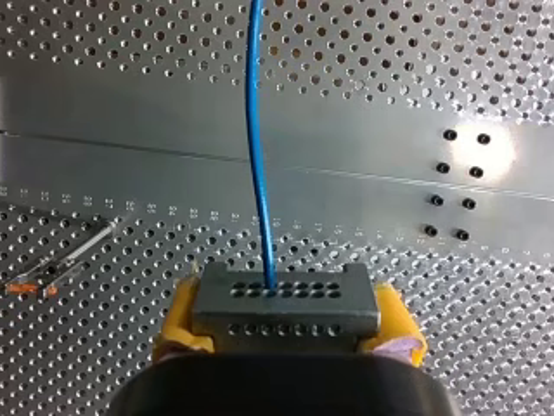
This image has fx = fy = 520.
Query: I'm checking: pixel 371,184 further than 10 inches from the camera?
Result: Yes
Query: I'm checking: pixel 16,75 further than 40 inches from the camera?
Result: No
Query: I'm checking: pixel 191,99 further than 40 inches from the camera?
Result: No
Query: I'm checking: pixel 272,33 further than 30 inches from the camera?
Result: No
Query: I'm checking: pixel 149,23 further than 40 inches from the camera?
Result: No
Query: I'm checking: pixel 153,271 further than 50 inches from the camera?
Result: No
